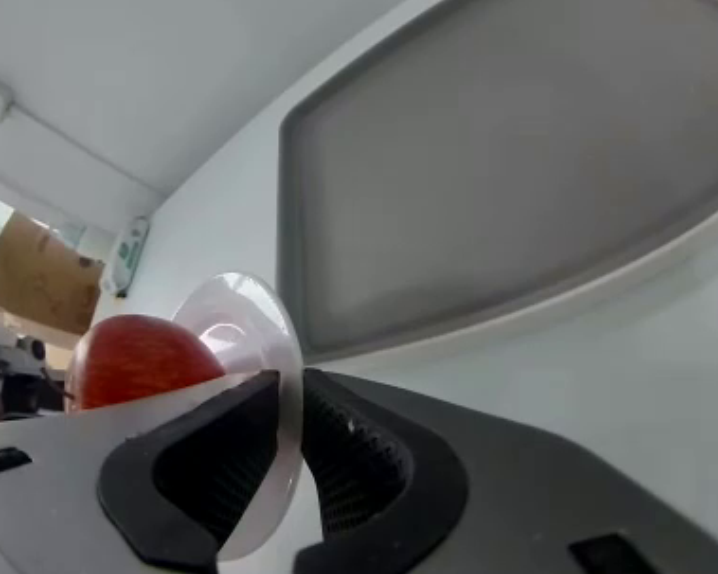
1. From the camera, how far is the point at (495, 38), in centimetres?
Estimated at 16.6 centimetres.
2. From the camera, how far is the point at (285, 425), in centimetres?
Estimated at 11.1 centimetres.
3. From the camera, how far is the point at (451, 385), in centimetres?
Estimated at 14.7 centimetres.
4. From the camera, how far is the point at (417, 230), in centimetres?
Estimated at 15.9 centimetres.
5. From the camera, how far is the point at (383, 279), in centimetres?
Estimated at 16.2 centimetres.
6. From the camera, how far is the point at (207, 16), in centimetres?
Estimated at 31.0 centimetres.
